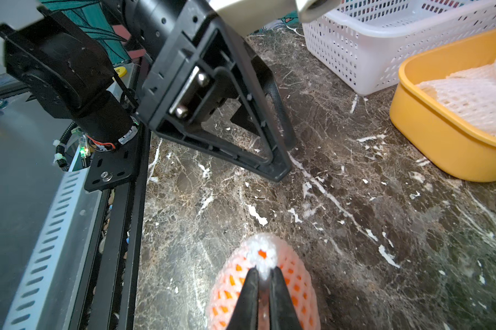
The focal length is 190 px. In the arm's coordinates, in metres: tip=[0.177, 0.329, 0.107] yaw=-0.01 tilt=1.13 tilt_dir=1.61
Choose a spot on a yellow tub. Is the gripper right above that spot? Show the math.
Yellow tub: pixel (474, 156)
Spot straight below the gripper: (263, 275)
Offset right in the picture ≈ 0.198 m
Offset up in the picture ≈ 0.101 m
Picture right, in the arm's axes = (cos(yaw), sin(yaw)) = (cos(-0.01), sin(-0.01)) = (1.000, -0.010)
Picture up, in the arm's axes = (-sin(yaw), cos(yaw)) = (0.010, 1.000)
Move = offset right × picture right + offset up × picture up = 0.198 × (1.000, -0.010) + 0.101 × (0.010, 1.000) = (0.199, 0.099) m
Target = tip + move = (0.177, 0.329) + (0.199, 0.099) = (0.376, 0.428) m
Length of the move = √(0.199² + 0.099²) = 0.222 m
Lined up (within 0.02 m)? 0.222 ≥ 0.02, so no
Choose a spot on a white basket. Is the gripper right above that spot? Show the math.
White basket: pixel (366, 36)
Spot straight below the gripper: (263, 275)
Offset right in the picture ≈ 0.125 m
Offset up in the picture ≈ 0.238 m
Picture right, in the arm's axes = (cos(yaw), sin(yaw)) = (cos(-0.01), sin(-0.01)) = (1.000, -0.010)
Picture up, in the arm's axes = (-sin(yaw), cos(yaw)) = (0.010, 1.000)
Move = offset right × picture right + offset up × picture up = 0.125 × (1.000, -0.010) + 0.238 × (0.010, 1.000) = (0.127, 0.237) m
Target = tip + move = (0.177, 0.329) + (0.127, 0.237) = (0.304, 0.566) m
Length of the move = √(0.127² + 0.237²) = 0.269 m
Lined up (within 0.02 m)? 0.269 ≥ 0.02, so no
